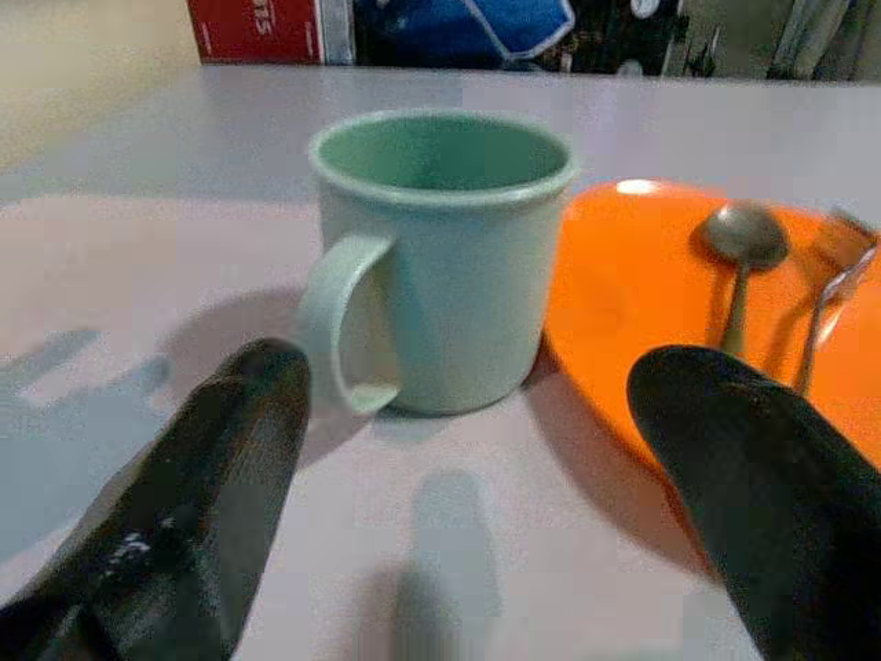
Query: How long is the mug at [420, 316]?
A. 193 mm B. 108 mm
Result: B
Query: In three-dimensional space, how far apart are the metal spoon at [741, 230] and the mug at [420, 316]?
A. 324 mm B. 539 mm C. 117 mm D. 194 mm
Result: D
